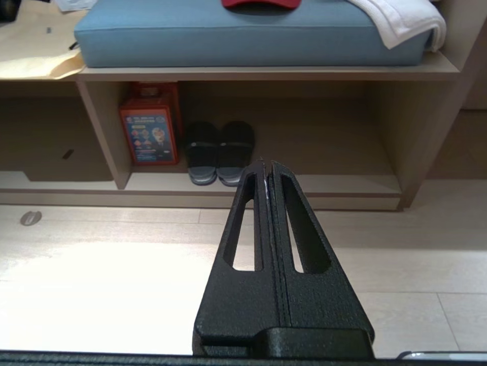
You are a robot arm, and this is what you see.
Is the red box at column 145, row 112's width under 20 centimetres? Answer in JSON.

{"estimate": true}

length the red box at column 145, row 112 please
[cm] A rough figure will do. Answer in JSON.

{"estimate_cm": 20}

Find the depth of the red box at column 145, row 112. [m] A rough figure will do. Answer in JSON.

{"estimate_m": 0.88}

